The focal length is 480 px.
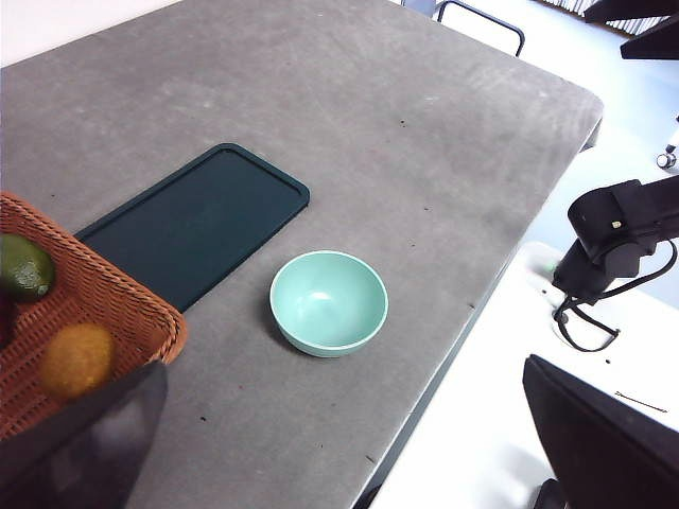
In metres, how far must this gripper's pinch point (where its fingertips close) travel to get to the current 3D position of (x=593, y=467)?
0.056

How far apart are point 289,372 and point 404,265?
0.663 feet

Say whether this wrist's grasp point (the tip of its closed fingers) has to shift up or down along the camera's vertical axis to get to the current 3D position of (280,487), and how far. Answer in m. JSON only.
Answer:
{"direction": "down", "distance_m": 0.172}

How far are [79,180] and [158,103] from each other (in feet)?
0.623

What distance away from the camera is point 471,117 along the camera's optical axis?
2.715ft

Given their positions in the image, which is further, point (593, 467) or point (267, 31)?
point (267, 31)

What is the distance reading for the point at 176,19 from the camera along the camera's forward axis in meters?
0.900

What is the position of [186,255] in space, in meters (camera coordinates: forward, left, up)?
(0.561, 0.188, 0.000)

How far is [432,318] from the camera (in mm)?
556

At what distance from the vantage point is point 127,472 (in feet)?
0.344

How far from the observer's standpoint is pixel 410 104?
828mm

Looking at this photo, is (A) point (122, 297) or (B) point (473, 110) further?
(B) point (473, 110)

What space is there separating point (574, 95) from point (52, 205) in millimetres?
891

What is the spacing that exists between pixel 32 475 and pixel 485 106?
0.884 metres

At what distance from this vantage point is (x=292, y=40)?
0.907 m

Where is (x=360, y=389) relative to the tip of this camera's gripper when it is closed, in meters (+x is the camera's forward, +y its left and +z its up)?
(0.365, -0.012, -0.107)

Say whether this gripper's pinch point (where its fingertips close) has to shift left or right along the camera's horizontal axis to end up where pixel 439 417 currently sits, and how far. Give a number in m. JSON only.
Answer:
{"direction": "right", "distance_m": 0.092}

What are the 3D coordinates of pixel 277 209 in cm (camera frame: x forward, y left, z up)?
(62.7, 9.2, 6.0)

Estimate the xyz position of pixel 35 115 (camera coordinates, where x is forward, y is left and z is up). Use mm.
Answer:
(685, 442, 199)

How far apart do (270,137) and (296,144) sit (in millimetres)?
42

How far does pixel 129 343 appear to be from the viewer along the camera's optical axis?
0.477 meters

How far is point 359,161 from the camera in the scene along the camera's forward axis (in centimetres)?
71.3

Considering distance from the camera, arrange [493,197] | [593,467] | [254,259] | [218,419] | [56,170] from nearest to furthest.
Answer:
1. [593,467]
2. [218,419]
3. [254,259]
4. [56,170]
5. [493,197]

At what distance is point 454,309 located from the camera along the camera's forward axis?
1.865ft

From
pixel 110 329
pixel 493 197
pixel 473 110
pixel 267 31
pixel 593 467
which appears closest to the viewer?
pixel 593 467

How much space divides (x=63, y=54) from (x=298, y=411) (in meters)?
0.709
